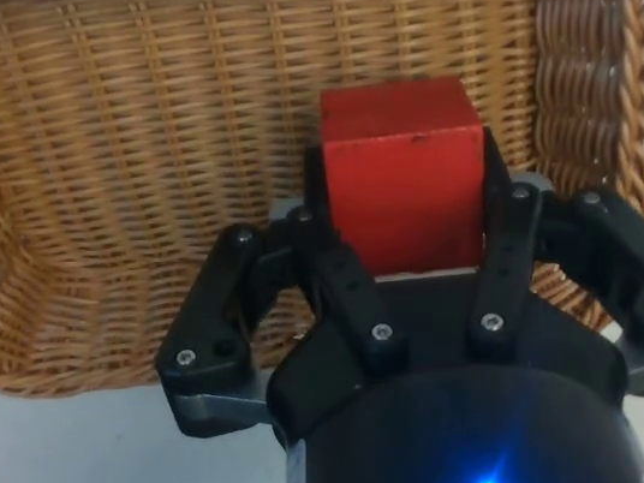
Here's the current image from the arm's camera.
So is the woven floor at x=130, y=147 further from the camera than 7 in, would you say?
Yep
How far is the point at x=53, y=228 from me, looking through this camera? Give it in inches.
13.2 in
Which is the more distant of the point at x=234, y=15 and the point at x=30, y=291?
The point at x=30, y=291
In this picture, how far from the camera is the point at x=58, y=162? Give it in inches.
12.4 in
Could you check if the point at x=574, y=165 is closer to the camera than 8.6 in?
Nope
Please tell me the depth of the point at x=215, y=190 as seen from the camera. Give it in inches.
12.8 in
